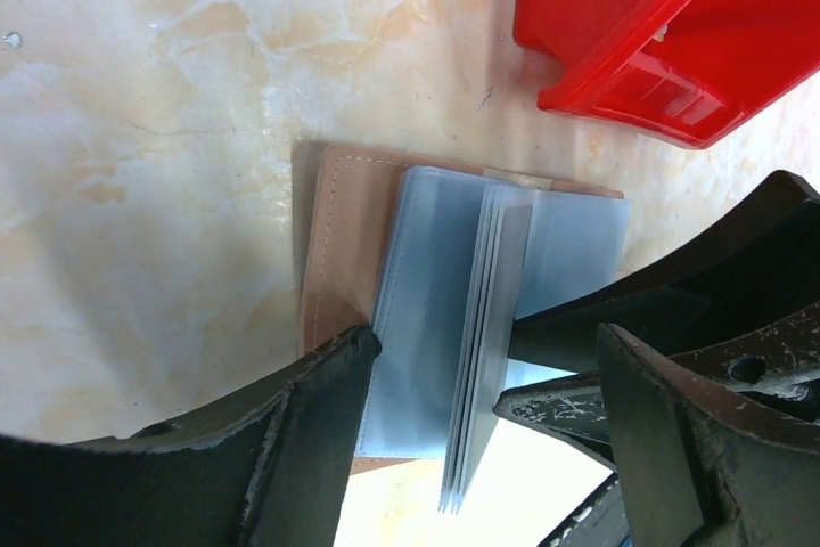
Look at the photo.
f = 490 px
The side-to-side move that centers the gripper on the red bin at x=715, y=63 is 4.1 in right.
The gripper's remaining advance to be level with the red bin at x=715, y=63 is 5.1 in.
